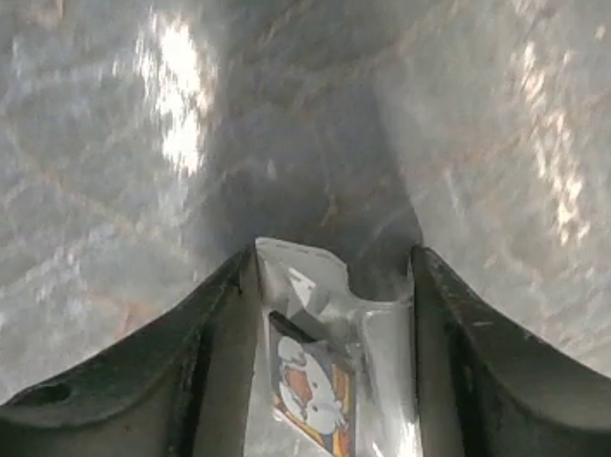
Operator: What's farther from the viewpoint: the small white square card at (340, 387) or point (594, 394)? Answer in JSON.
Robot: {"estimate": "small white square card at (340, 387)"}
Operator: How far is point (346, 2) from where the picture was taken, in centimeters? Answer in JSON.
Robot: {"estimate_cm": 12.7}
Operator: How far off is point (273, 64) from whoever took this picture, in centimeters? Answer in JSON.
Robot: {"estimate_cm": 13.3}
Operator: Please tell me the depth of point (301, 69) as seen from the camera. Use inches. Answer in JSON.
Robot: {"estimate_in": 5.2}
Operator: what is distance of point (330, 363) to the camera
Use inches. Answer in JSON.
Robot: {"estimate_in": 5.4}
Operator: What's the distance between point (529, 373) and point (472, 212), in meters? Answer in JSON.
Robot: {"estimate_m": 0.067}
